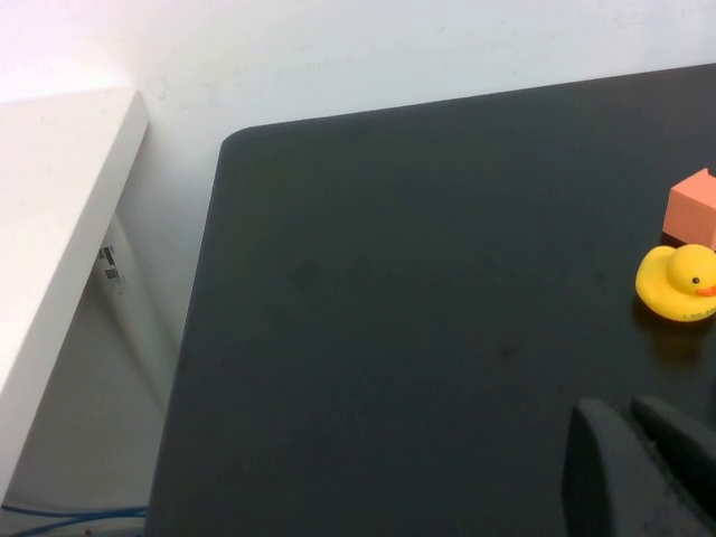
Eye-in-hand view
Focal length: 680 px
Q1. Work out which of point (564, 234) and point (237, 83) is closer to the camera.
A1. Point (564, 234)

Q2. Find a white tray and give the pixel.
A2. No white tray in view

Q3. Estimate depth: point (499, 21). A rough figure will do. Write numbers in words.
A3. Sixty-five centimetres

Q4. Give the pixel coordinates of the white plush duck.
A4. Not in this picture

Q5. Locate a yellow duck with one point.
A5. (674, 285)

